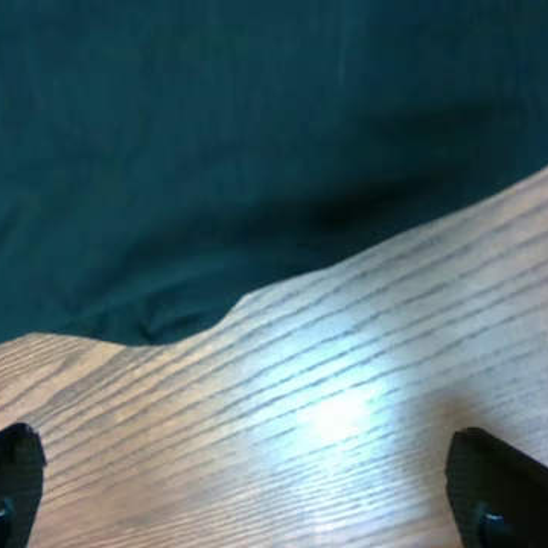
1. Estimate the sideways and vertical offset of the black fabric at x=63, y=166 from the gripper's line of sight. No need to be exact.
Left: 3 inches, up: 1 inch
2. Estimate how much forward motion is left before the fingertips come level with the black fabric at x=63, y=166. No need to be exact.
6 inches
